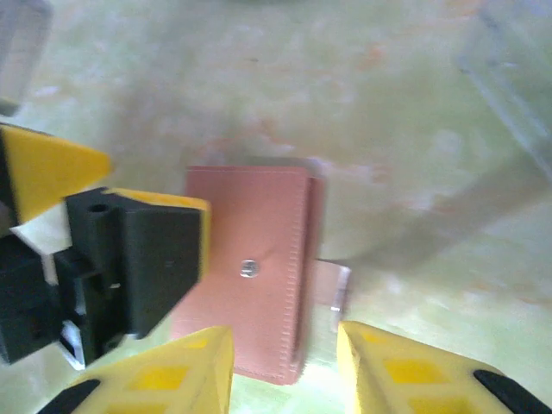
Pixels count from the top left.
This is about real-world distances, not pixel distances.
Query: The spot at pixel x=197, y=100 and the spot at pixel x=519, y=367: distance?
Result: 8.2 inches
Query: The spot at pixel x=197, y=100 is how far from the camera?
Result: 8.0 inches
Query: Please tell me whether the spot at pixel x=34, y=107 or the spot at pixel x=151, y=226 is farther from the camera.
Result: the spot at pixel x=34, y=107
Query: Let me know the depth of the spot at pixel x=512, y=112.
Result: 5.4 inches
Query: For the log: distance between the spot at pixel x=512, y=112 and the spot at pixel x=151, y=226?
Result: 5.9 inches
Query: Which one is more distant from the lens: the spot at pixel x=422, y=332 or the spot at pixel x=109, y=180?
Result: the spot at pixel x=109, y=180
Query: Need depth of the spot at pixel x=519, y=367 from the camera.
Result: 5.3 inches
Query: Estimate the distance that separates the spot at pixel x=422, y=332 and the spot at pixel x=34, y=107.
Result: 12.6 inches
